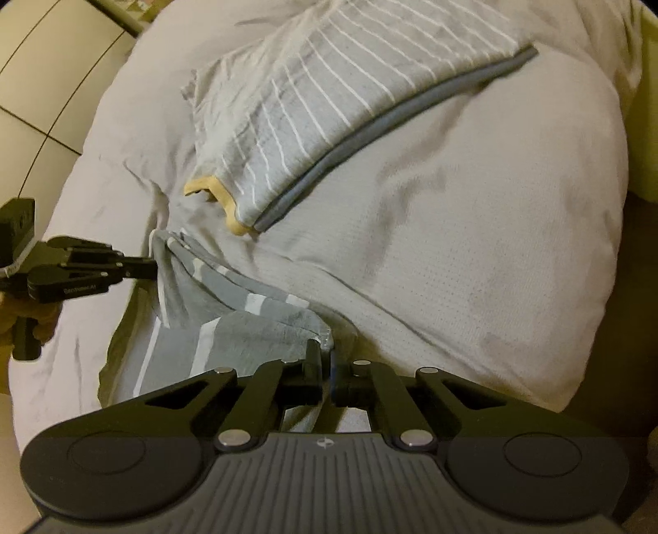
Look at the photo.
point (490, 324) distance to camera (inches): 5.5
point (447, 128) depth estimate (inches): 7.2
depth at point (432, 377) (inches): 3.3
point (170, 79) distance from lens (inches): 14.2
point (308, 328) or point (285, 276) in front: point (308, 328)
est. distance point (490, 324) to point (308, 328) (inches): 3.8
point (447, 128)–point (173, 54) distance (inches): 19.8
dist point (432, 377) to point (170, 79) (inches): 20.5
